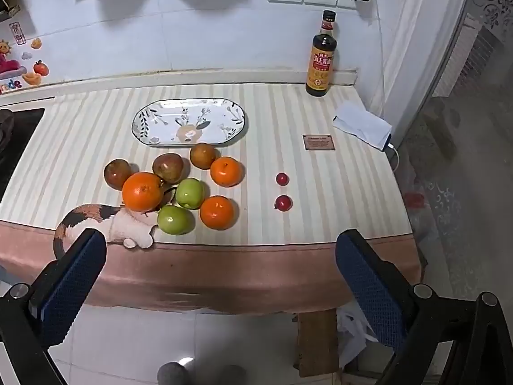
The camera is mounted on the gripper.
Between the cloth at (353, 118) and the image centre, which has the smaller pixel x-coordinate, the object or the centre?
the centre
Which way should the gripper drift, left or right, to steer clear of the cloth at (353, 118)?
left
